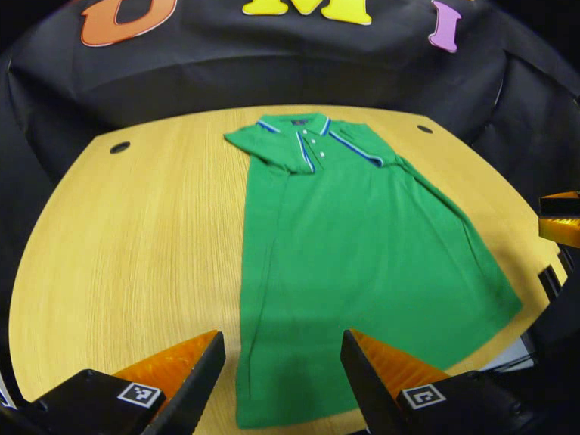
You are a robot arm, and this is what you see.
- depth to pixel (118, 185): 33.5 cm
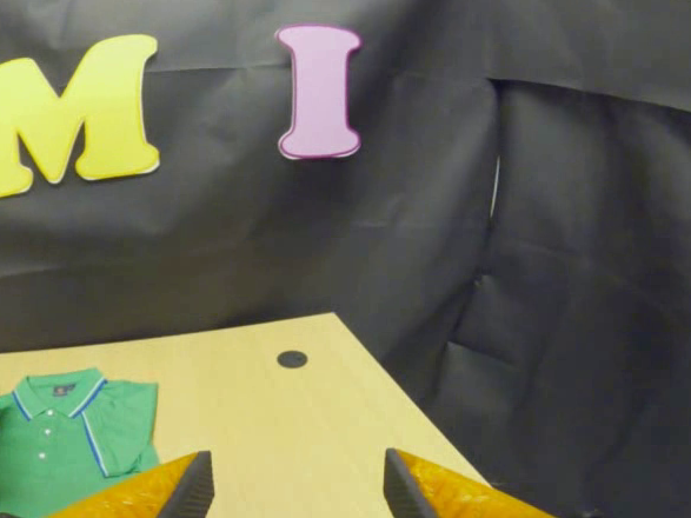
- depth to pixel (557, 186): 69.1 cm
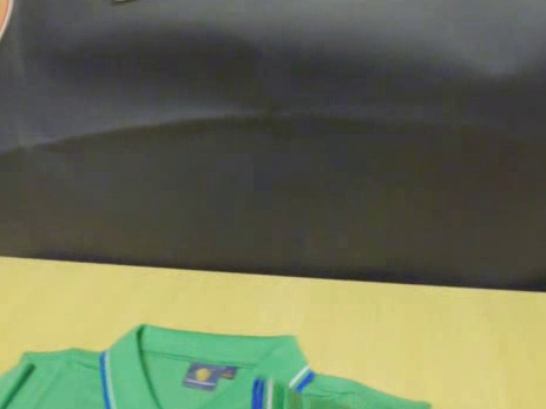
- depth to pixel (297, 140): 33.8 cm
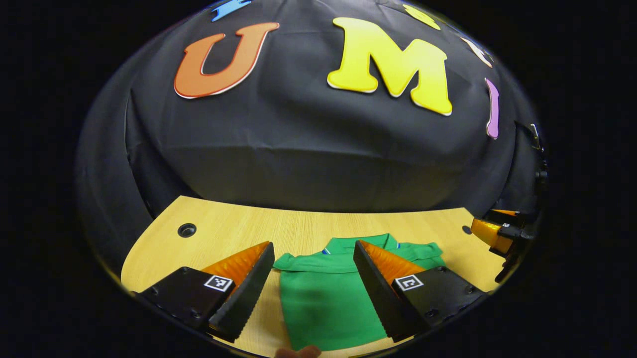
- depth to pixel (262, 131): 30.3 cm
